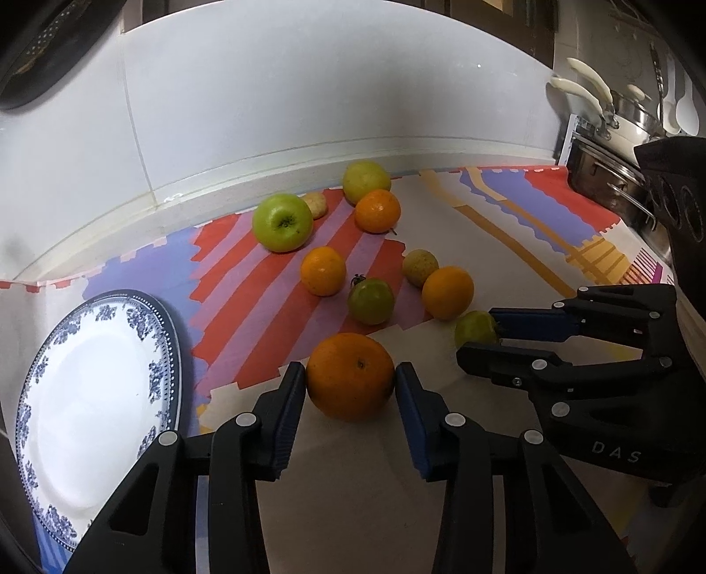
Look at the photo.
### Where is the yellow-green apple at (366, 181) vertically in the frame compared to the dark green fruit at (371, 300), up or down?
Up.

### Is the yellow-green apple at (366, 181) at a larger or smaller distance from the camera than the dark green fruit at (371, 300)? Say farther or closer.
Farther.

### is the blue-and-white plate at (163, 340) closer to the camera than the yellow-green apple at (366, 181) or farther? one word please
Closer.

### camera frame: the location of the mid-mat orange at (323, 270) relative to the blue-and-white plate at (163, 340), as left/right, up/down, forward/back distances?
4.0 inches to the right, 1.7 inches up, 1.1 inches forward.

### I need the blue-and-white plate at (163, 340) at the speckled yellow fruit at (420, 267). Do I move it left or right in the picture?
Right.

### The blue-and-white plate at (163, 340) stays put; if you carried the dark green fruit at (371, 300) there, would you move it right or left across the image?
Left.

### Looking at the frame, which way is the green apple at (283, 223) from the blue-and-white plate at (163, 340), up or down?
Up.

